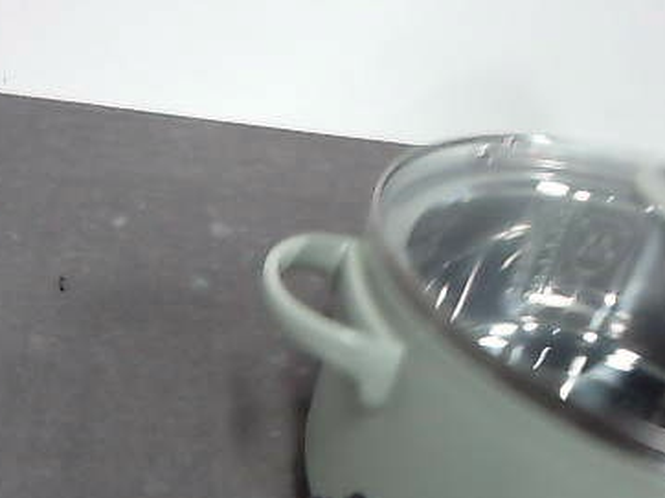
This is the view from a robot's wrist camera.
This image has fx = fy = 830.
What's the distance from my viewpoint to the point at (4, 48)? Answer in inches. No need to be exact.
27 in
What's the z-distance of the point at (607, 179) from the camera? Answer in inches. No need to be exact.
16 in
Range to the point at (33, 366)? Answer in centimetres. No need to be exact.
41 cm
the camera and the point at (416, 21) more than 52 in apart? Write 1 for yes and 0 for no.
0
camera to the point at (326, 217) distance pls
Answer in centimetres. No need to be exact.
62 cm
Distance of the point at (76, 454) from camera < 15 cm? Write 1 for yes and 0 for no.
0
